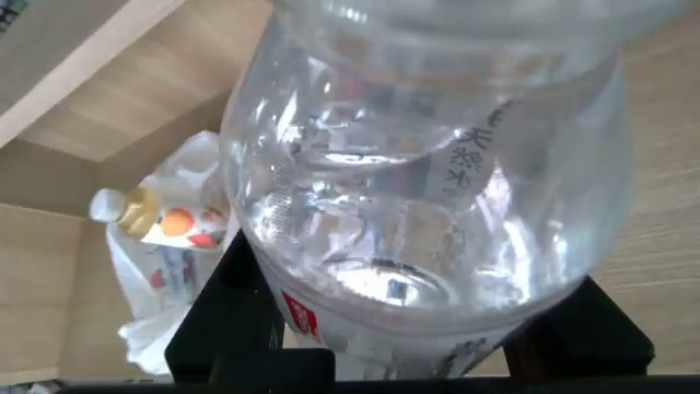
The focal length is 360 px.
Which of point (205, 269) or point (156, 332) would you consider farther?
point (205, 269)

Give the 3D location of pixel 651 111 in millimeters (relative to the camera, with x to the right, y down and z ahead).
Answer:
(272, -76, 322)

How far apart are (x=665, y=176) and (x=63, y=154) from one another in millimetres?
1041

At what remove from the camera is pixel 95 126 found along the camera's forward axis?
71.9 centimetres

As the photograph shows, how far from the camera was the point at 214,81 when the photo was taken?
618 mm

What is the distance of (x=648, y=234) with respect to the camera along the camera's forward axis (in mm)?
299

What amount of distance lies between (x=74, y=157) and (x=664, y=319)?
104.5 centimetres

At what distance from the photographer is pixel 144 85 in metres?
0.615

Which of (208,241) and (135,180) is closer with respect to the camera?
(208,241)

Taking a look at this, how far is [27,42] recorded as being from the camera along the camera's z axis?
41.9cm

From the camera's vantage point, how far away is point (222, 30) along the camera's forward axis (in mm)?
518

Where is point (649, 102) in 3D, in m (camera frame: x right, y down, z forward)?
(0.273, -0.085, 0.324)

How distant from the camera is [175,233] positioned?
47.7 cm

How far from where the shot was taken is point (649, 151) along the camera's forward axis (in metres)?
0.314

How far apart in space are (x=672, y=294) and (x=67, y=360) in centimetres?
92.1

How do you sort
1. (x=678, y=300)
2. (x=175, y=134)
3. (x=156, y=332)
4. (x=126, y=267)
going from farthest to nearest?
(x=175, y=134), (x=126, y=267), (x=156, y=332), (x=678, y=300)

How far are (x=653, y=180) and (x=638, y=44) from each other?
0.136 metres

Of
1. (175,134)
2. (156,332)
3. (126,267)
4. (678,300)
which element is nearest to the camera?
(678,300)

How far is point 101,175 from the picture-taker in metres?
0.816

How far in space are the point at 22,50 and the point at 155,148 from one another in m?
0.311

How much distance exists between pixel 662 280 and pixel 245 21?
0.554 meters

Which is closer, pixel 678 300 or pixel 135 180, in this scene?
pixel 678 300

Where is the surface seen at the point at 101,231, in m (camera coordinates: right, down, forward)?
(-0.520, 0.076, 0.744)
